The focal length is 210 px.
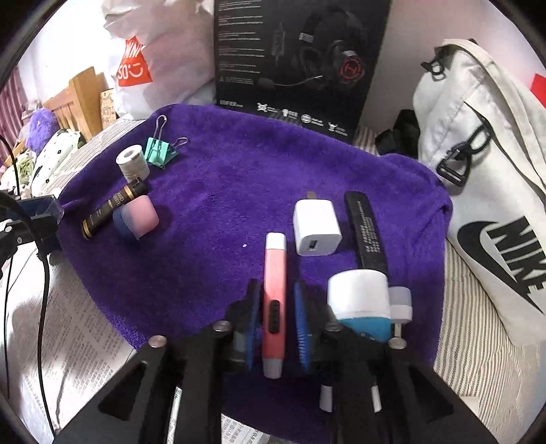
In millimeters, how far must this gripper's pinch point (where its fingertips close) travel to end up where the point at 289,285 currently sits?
8

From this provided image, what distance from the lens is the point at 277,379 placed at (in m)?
0.097

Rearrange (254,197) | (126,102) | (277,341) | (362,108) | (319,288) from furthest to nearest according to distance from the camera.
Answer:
(126,102) > (362,108) > (254,197) > (319,288) > (277,341)

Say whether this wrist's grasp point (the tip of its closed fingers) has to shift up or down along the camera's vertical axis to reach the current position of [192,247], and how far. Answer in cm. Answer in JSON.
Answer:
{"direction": "up", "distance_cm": 2.6}

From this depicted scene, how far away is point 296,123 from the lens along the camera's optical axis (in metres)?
0.246

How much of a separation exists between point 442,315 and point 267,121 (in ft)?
0.715

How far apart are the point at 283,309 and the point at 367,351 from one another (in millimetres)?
54

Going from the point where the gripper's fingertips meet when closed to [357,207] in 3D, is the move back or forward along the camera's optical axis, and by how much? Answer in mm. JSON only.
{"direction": "forward", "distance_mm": 30}

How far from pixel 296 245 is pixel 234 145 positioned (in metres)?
0.132

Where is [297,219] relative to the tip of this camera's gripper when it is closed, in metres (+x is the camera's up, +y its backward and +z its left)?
(0.045, -0.009, -0.012)

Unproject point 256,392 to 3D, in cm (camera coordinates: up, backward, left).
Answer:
(-8.8, -9.1, 1.2)

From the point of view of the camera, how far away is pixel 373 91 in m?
0.239

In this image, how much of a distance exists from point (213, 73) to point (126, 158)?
0.191 m

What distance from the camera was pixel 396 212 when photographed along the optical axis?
0.165 m

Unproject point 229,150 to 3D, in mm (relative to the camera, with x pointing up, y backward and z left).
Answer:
(86, -205, 50)

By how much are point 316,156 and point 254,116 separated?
0.078 m

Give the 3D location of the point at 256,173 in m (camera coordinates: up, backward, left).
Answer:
(0.054, -0.187, 0.019)

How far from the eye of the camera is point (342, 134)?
232 mm

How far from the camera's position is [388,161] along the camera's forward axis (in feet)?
0.559

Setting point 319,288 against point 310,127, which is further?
point 310,127

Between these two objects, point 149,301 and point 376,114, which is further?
point 376,114

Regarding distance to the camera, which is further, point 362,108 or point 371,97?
point 371,97

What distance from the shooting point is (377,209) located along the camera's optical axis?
170 mm

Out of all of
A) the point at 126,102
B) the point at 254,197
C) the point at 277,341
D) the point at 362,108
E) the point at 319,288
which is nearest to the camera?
the point at 277,341

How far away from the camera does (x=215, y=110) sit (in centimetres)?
20.2

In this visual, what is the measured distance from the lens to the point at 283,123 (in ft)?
0.610

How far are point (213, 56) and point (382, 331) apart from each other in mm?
354
